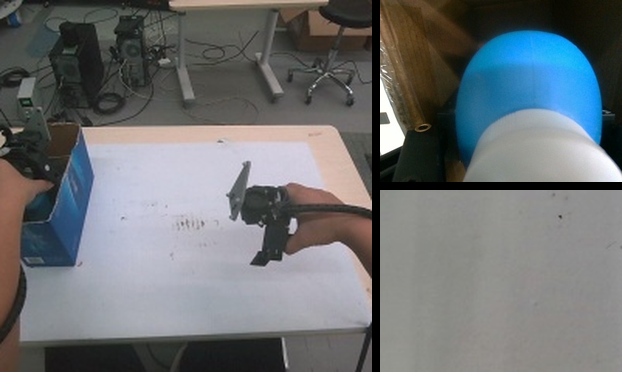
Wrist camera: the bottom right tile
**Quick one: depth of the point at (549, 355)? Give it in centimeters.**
21.6 centimeters.

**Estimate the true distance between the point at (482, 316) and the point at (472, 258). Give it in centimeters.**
3.5 centimeters.

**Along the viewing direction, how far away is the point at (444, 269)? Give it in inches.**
8.0 inches.

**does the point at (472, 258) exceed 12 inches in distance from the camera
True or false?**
False.

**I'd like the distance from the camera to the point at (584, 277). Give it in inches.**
8.5 inches.

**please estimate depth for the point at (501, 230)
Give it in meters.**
0.208 meters.

